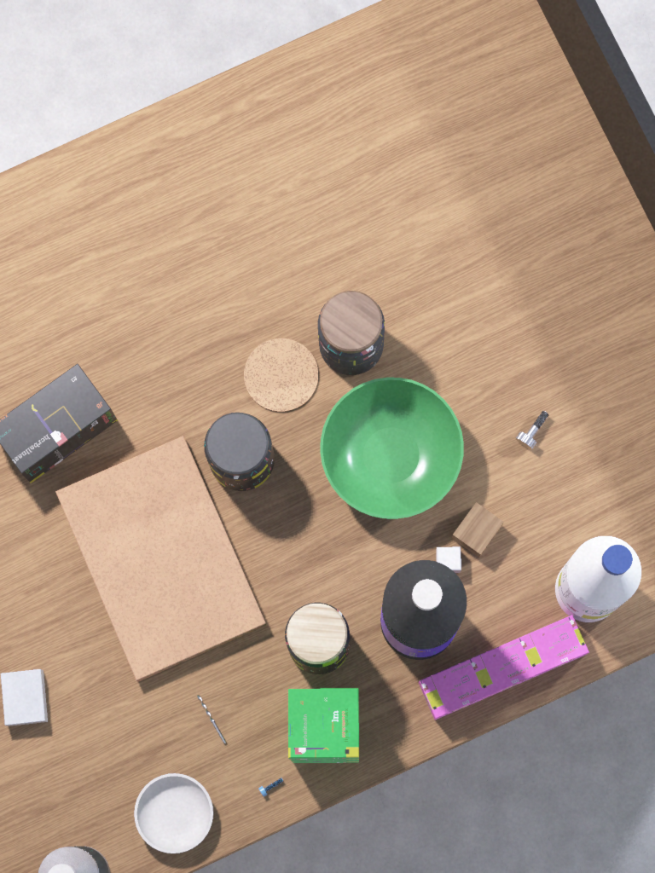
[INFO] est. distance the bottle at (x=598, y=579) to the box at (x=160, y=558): 0.52m.
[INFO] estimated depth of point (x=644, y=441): 2.66m.
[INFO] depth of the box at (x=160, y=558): 2.62m.
